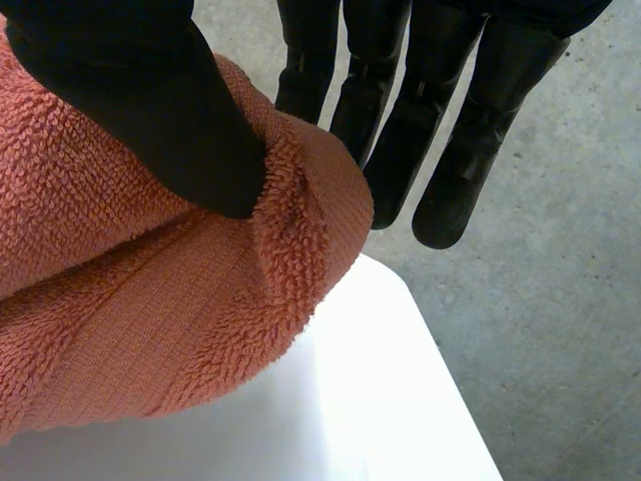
> What is the distance between the camera and pixel column 622, row 318?
0.683 meters.
> What's the z-distance of pixel column 348, row 465 from the camera?
0.227 meters.
> Of pixel column 294, row 462 and pixel column 483, row 248, is the latter farther from the camera? (yes/no)
Yes.
> In this picture, how far from the camera is pixel column 499, row 403?
0.753 meters.
> what is distance between pixel column 348, row 465 and pixel column 355, row 347
0.128 meters.
> Which is closer to the camera if you compare pixel column 355, row 347 and pixel column 288, row 453?
Pixel column 288, row 453.
